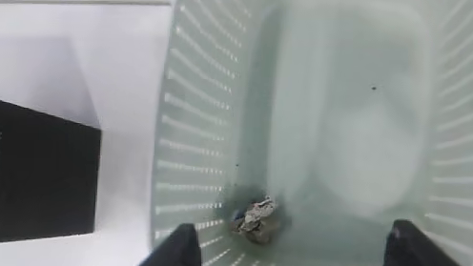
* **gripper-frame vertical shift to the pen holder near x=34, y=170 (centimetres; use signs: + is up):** -5.0
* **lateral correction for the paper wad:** left
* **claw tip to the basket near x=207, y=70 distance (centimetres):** 17.5
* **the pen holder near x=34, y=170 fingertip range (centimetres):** 19.7
